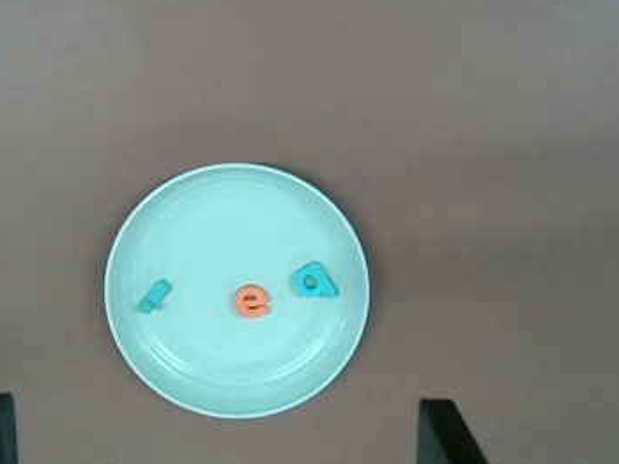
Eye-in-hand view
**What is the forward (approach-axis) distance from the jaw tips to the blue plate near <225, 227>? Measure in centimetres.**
36.1

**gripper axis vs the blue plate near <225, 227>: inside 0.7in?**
no

